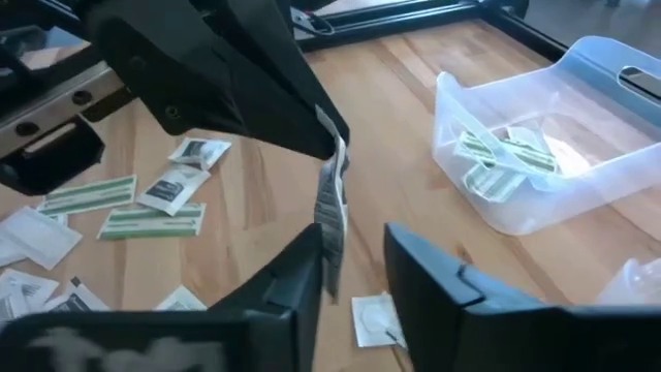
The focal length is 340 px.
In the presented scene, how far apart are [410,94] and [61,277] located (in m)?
0.391

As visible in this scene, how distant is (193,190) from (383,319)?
207 mm

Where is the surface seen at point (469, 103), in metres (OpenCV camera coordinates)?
(0.138, -0.079, 0.329)

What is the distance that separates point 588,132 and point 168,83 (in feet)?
1.322

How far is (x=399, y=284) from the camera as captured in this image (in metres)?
0.092

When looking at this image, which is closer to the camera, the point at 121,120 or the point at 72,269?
the point at 72,269

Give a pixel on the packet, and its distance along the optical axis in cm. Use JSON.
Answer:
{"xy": [331, 211], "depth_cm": 10.9}

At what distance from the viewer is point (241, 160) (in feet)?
1.138

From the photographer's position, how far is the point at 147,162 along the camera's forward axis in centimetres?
35.0

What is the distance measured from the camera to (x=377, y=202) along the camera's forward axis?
0.994ft

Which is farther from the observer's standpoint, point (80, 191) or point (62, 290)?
point (80, 191)

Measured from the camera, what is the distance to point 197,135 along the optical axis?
378 millimetres

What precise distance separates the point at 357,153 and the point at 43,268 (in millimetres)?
289

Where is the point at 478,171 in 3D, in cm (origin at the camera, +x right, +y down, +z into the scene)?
(13.8, -1.2, 30.8)

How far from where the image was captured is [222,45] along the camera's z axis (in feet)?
0.357

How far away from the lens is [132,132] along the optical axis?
387mm

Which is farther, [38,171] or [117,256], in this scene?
[117,256]

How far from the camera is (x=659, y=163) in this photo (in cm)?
25.8
